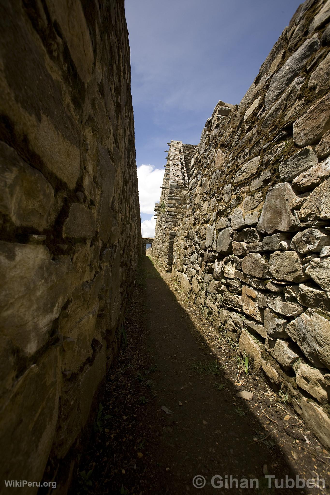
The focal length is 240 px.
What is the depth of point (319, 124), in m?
1.914
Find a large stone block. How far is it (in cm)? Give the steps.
Pixel: (290, 69)
Opposite edges: (264, 105), (316, 34)
Size in pixels = √((316 - 264)² + (105 - 34)²) = 88 px
True size ≈ 83.3 cm
Depth = focal length × true size / size in pixels = 240 × 83.3 / 88 = 227.2 cm
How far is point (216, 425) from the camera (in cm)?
193.2
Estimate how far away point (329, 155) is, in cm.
184.0
